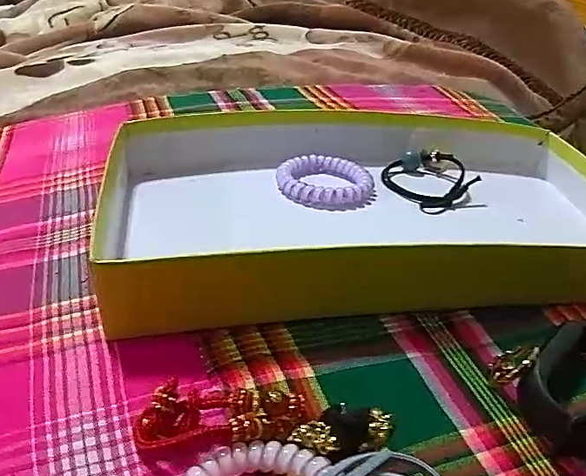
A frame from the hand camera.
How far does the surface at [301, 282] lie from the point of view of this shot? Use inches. 7 in.
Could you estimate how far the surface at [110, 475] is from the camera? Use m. 0.14 m.
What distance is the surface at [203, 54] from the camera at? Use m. 0.79 m.
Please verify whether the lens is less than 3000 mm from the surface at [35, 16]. Yes.
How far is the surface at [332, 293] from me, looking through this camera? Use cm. 20 cm.
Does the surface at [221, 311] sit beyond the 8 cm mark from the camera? Yes.
